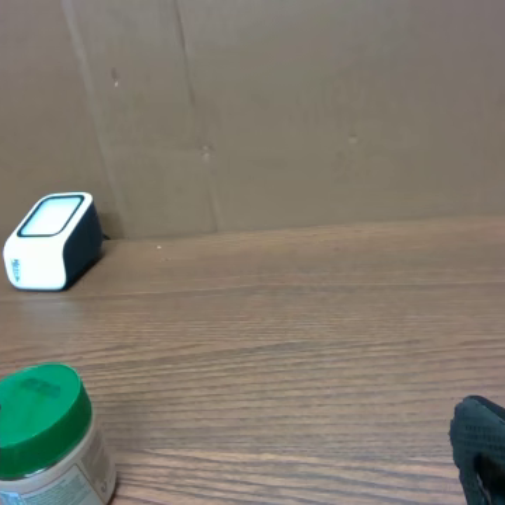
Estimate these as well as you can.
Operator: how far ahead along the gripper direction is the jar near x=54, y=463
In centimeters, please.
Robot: Close to 10cm.
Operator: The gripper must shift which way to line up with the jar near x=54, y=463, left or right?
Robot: Left, that's it.
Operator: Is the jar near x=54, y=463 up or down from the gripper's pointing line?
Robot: Shift down.
